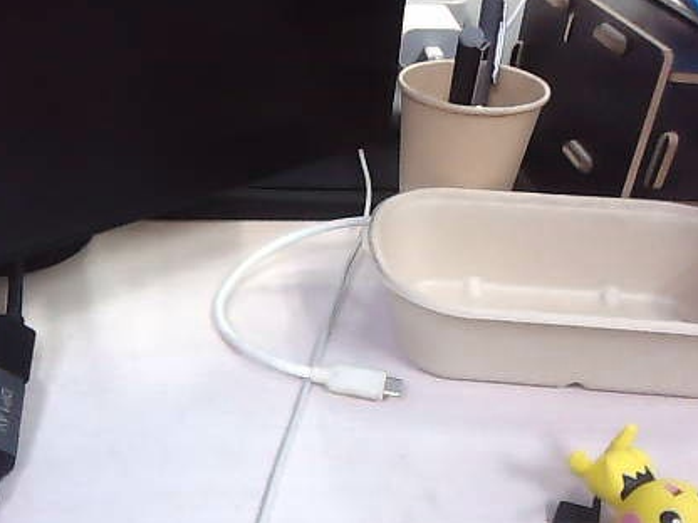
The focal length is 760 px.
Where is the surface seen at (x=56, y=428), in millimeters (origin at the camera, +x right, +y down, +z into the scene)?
(-116, 66, 290)

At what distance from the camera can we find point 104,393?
1.017ft

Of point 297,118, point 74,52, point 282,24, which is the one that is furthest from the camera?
point 297,118

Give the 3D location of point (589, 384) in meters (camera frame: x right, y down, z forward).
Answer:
(0.101, 0.052, 0.326)

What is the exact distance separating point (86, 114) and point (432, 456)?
192mm

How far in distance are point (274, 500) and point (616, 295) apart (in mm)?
212

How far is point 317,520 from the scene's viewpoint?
0.263m

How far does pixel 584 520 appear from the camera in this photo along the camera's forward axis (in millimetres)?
272

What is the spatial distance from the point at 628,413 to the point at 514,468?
6.4 centimetres

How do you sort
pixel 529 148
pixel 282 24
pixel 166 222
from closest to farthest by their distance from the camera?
pixel 282 24 < pixel 166 222 < pixel 529 148

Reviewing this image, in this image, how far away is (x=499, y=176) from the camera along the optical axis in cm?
39.8

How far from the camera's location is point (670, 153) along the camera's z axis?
1.265ft

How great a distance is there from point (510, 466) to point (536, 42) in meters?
0.315

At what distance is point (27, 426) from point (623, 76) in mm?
326

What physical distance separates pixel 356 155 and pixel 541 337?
22.8 cm

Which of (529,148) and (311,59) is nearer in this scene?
(311,59)

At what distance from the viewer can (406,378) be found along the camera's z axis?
334mm

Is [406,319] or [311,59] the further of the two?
[311,59]

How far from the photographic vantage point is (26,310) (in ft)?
1.162

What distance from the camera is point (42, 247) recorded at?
0.324 meters

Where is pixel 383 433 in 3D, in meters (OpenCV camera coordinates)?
(0.014, 0.069, 0.304)

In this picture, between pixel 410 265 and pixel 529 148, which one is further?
pixel 529 148

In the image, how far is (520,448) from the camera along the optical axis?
303 millimetres
